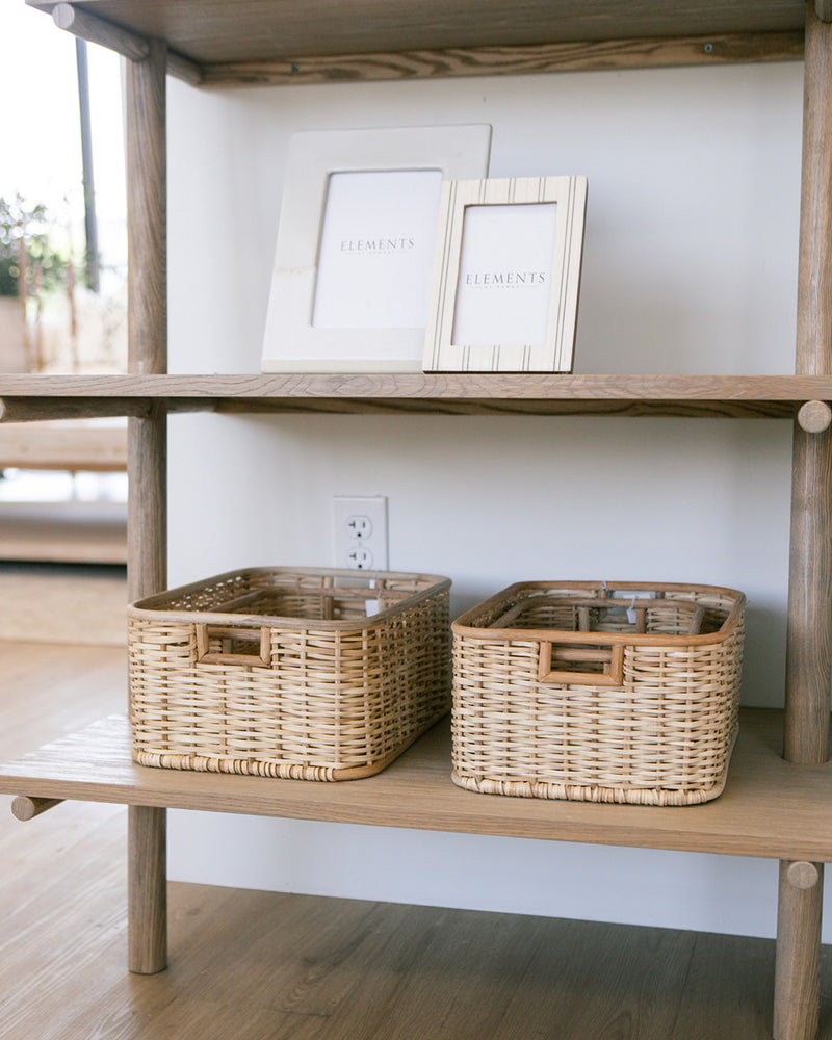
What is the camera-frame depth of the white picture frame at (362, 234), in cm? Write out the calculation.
Opposite edges: (374, 129), (374, 373)
Real span parallel to the image plane ≈ 26.3 cm
Span in pixels = 373 − 129 = 244 px
Focal length ≈ 1150 px
Depth = focal length × real span / span in pixels = 1150 × 26.3 / 244 = 124.0 cm
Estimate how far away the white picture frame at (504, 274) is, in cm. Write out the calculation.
Opposite edges: (505, 177), (505, 373)
Real span parallel to the image plane ≈ 18.8 cm
Span in pixels = 373 − 177 = 196 px
Depth = focal length × real span / span in pixels = 1150 × 18.8 / 196 = 110.3 cm
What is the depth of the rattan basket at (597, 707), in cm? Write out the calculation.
Opposite edges: (451, 692), (740, 692)
Real span parallel to the image plane ≈ 25.5 cm
Span in pixels = 740 − 451 = 289 px
Depth = focal length × real span / span in pixels = 1150 × 25.5 / 289 = 101.5 cm
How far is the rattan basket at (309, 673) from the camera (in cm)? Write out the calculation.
Opposite edges: (129, 673), (451, 673)
Real span parallel to the image plane ≈ 30.7 cm
Span in pixels = 451 − 129 = 322 px
Depth = focal length × real span / span in pixels = 1150 × 30.7 / 322 = 109.6 cm
